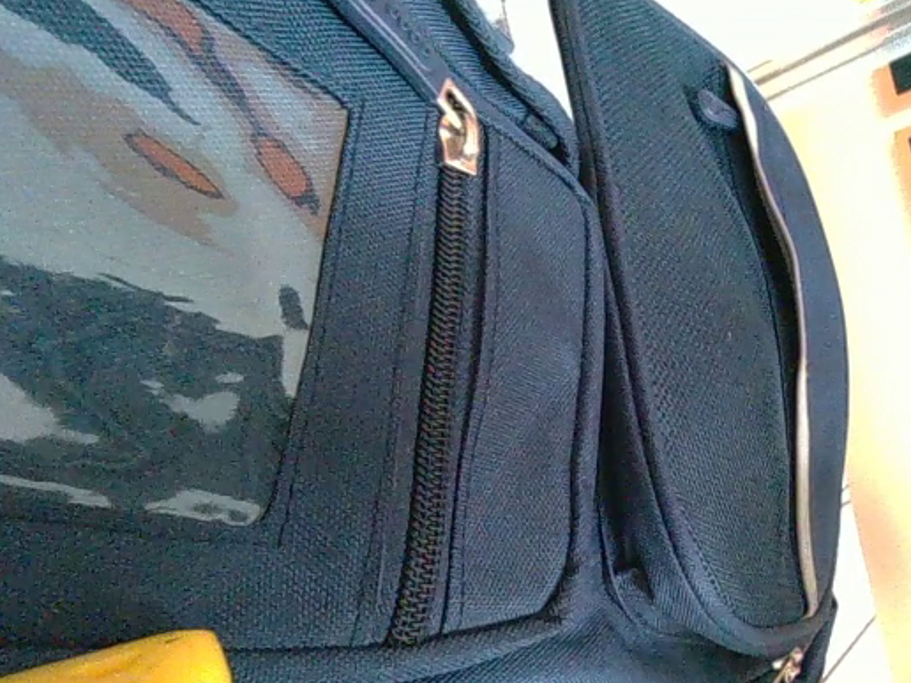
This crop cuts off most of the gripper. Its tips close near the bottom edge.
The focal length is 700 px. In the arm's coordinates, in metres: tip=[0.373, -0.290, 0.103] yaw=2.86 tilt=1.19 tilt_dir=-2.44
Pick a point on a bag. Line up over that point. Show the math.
Bag: at (519, 327)
Where the gripper would land: (369, 678)
Offset right in the image ≈ 0.020 m
Offset up in the image ≈ 0.072 m
Image right, in the arm's axes = (cos(yaw), sin(yaw)) = (cos(2.86), sin(2.86)) = (-0.961, 0.278)
Image up, in the arm's axes = (-sin(yaw), cos(yaw)) = (-0.278, -0.961)
Move = offset right × image right + offset up × image up = 0.020 × (-0.961, 0.278) + 0.072 × (-0.278, -0.961) = (-0.039, -0.064) m
Goal = tip + move = (0.373, -0.290) + (-0.039, -0.064) = (0.334, -0.354) m
Length of the move = √((-0.039)² + (-0.064)²) = 0.075 m
Lined up before moving (within 0.02 m)? 0.075 ≥ 0.02, so no
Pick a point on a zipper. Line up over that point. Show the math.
Zipper: at (461, 136)
Where the gripper would land: (369, 678)
Offset right in the image ≈ -0.003 m
Offset up in the image ≈ 0.108 m
Image right, in the arm's axes = (cos(yaw), sin(yaw)) = (cos(2.86), sin(2.86)) = (-0.961, 0.278)
Image up, in the arm's axes = (-sin(yaw), cos(yaw)) = (-0.278, -0.961)
Move = offset right × image right + offset up × image up = -0.003 × (-0.961, 0.278) + 0.108 × (-0.278, -0.961) = (-0.027, -0.105) m
Goal = tip + move = (0.373, -0.290) + (-0.027, -0.105) = (0.346, -0.395) m
Length of the move = √((-0.027)² + (-0.105)²) = 0.108 m
Lined up before moving (within 0.02 m)? 0.108 ≥ 0.02, so no
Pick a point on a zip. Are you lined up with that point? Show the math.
Zip: at (805, 560)
Where the gripper would land: (369, 678)
Offset right in the image ≈ 0.157 m
Offset up in the image ≈ 0.044 m
Image right, in the arm's axes = (cos(yaw), sin(yaw)) = (cos(2.86), sin(2.86)) = (-0.961, 0.278)
Image up, in the arm's axes = (-sin(yaw), cos(yaw)) = (-0.278, -0.961)
Move = offset right × image right + offset up × image up = 0.157 × (-0.961, 0.278) + 0.044 × (-0.278, -0.961) = (-0.163, 0.001) m
Goal = tip + move = (0.373, -0.290) + (-0.163, 0.001) = (0.210, -0.289) m
Length of the move = √((-0.163)² + 0.001²) = 0.163 m
Lined up (within 0.02 m)? 0.163 ≥ 0.02, so no
